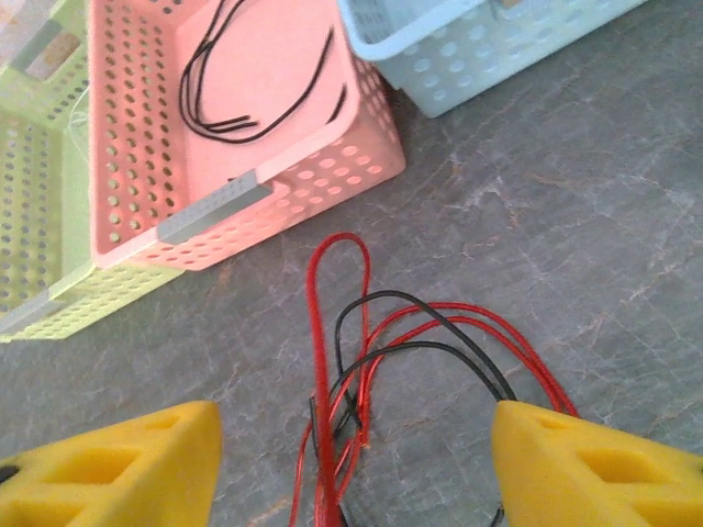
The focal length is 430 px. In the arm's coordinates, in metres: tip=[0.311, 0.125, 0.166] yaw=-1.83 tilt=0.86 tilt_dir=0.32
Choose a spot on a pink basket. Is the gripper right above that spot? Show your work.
Pink basket: at (149, 209)
Going straight down, the gripper lands at: (514, 388)
Offset right in the picture ≈ -0.253 m
Offset up in the picture ≈ 0.130 m
Picture right, in the arm's axes = (cos(yaw), sin(yaw)) = (cos(-1.83), sin(-1.83)) = (-0.256, -0.967)
Picture up, in the arm's axes = (-sin(yaw), cos(yaw)) = (0.967, -0.256)
Move = offset right × picture right + offset up × picture up = -0.253 × (-0.256, -0.967) + 0.130 × (0.967, -0.256) = (0.190, 0.211) m
Target = tip + move = (0.311, 0.125) + (0.190, 0.211) = (0.501, 0.336) m
Distance to move = √(0.190² + 0.211²) = 0.284 m
Lined up (within 0.02 m)? 0.284 ≥ 0.02, so no
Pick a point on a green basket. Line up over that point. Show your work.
Green basket: at (55, 293)
Going straight down, the gripper lands at: (514, 388)
Offset right in the picture ≈ -0.291 m
Offset up in the picture ≈ 0.059 m
Picture right, in the arm's axes = (cos(yaw), sin(yaw)) = (cos(-1.83), sin(-1.83)) = (-0.256, -0.967)
Picture up, in the arm's axes = (-sin(yaw), cos(yaw)) = (0.967, -0.256)
Move = offset right × picture right + offset up × picture up = -0.291 × (-0.256, -0.967) + 0.059 × (0.967, -0.256) = (0.132, 0.266) m
Target = tip + move = (0.311, 0.125) + (0.132, 0.266) = (0.443, 0.391) m
Distance to move = √(0.132² + 0.266²) = 0.297 m
Lined up already (within 0.02 m)? 0.297 ≥ 0.02, so no
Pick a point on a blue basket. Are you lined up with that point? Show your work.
Blue basket: at (443, 52)
Going straight down, the gripper lands at: (514, 388)
Offset right in the picture ≈ -0.008 m
Offset up in the picture ≈ 0.161 m
Picture right, in the arm's axes = (cos(yaw), sin(yaw)) = (cos(-1.83), sin(-1.83)) = (-0.256, -0.967)
Picture up, in the arm's axes = (-sin(yaw), cos(yaw)) = (0.967, -0.256)
Move = offset right × picture right + offset up × picture up = -0.008 × (-0.256, -0.967) + 0.161 × (0.967, -0.256) = (0.158, -0.033) m
Target = tip + move = (0.311, 0.125) + (0.158, -0.033) = (0.469, 0.092) m
Distance to move = √(0.158² + (-0.033)²) = 0.161 m
Lined up (within 0.02 m)? 0.161 ≥ 0.02, so no
